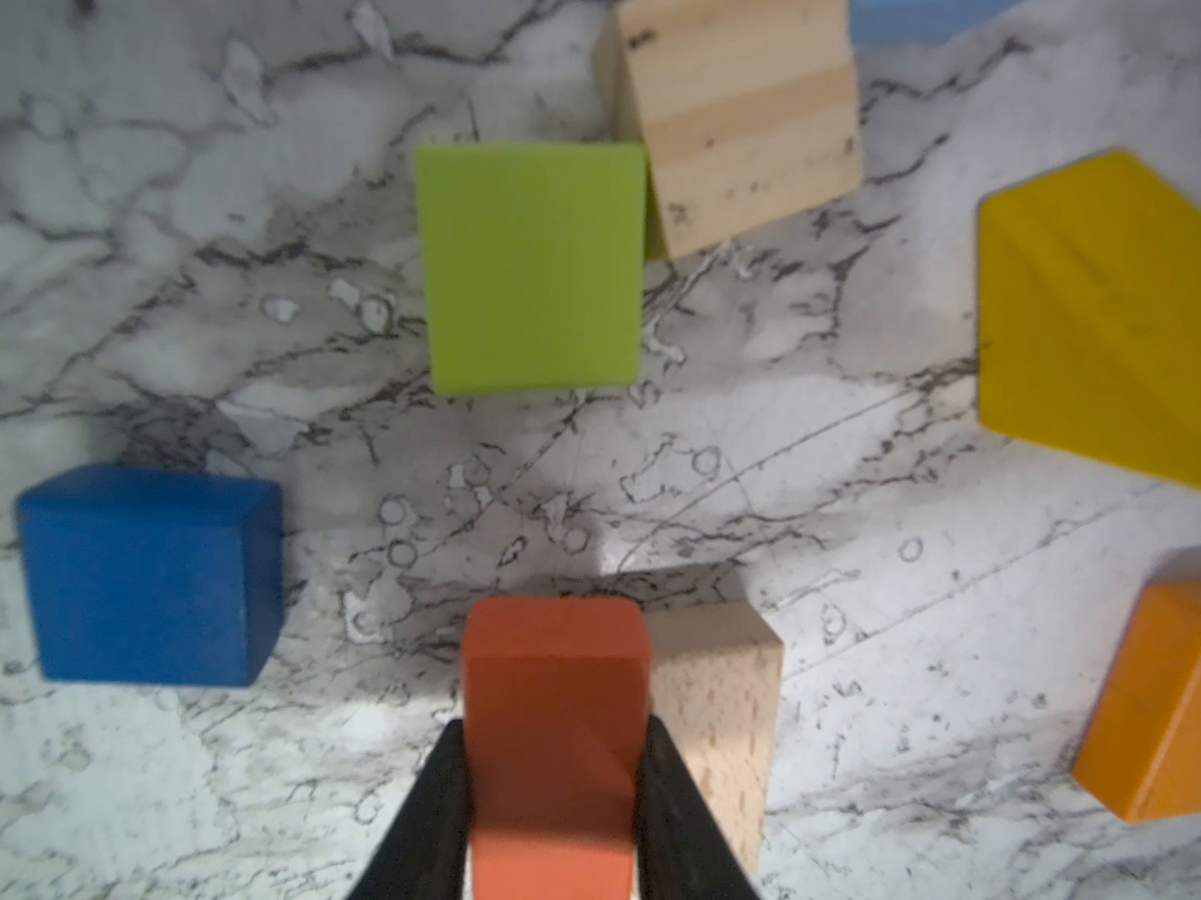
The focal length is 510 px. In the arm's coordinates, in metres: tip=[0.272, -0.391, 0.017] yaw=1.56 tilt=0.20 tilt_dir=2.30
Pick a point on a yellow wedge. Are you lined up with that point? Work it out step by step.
Yellow wedge: pixel (1114, 327)
Going straight down, the gripper lands at: (540, 754)
Offset right in the image: about 0.087 m
Offset up in the image: about 0.072 m
Image right, in the arm's axes = (cos(yaw), sin(yaw)) = (cos(1.56), sin(1.56)) = (0.011, 1.000)
Image up, in the arm's axes = (-sin(yaw), cos(yaw)) = (-1.000, 0.011)
Move = offset right * image right + offset up * image up = 0.087 * (0.011, 1.000) + 0.072 * (-1.000, 0.011) = (-0.071, 0.088) m
Target = tip + move = (0.272, -0.391) + (-0.071, 0.088) = (0.201, -0.303) m
Length of the move = sqrt((-0.071)^2 + 0.088^2) = 0.113 m
Lined up (within 0.02 m)? 0.113 >= 0.02, so no
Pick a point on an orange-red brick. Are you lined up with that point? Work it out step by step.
Orange-red brick: pixel (552, 685)
Going straight down, the gripper lands at: (540, 754)
Offset right in the image: about 0.001 m
Offset up in the image: about 0.022 m
Image right, in the arm's axes = (cos(yaw), sin(yaw)) = (cos(1.56), sin(1.56)) = (0.011, 1.000)
Image up, in the arm's axes = (-sin(yaw), cos(yaw)) = (-1.000, 0.011)
Move = offset right * image right + offset up * image up = 0.001 * (0.011, 1.000) + 0.022 * (-1.000, 0.011) = (-0.022, 0.001) m
Target = tip + move = (0.272, -0.391) + (-0.022, 0.001) = (0.250, -0.390) m
Length of the move = sqrt((-0.022)^2 + 0.001^2) = 0.022 m
Lined up (within 0.02 m)? 0.022 >= 0.02, so no
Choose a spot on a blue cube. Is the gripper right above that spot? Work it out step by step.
Blue cube: pixel (147, 576)
Going straight down, the gripper lands at: (540, 754)
Offset right in the image: about -0.057 m
Offset up in the image: about 0.040 m
Image right, in the arm's axes = (cos(yaw), sin(yaw)) = (cos(1.56), sin(1.56)) = (0.011, 1.000)
Image up, in the arm's axes = (-sin(yaw), cos(yaw)) = (-1.000, 0.011)
Move = offset right * image right + offset up * image up = -0.057 * (0.011, 1.000) + 0.040 * (-1.000, 0.011) = (-0.041, -0.057) m
Target = tip + move = (0.272, -0.391) + (-0.041, -0.057) = (0.231, -0.448) m
Length of the move = sqrt((-0.041)^2 + (-0.057)^2) = 0.070 m
Lined up (within 0.02 m)? 0.070 >= 0.02, so no
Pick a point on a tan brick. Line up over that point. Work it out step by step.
Tan brick: pixel (716, 685)
Going straight down, the gripper lands at: (540, 754)
Offset right in the image: about 0.033 m
Offset up in the image: about 0.011 m
Image right, in the arm's axes = (cos(yaw), sin(yaw)) = (cos(1.56), sin(1.56)) = (0.011, 1.000)
Image up, in the arm's axes = (-sin(yaw), cos(yaw)) = (-1.000, 0.011)
Move = offset right * image right + offset up * image up = 0.033 * (0.011, 1.000) + 0.011 * (-1.000, 0.011) = (-0.011, 0.033) m
Target = tip + move = (0.272, -0.391) + (-0.011, 0.033) = (0.261, -0.358) m
Length of the move = sqrt((-0.011)^2 + 0.033^2) = 0.035 m
Lined up before the move (within 0.02 m)? 0.035 >= 0.02, so no
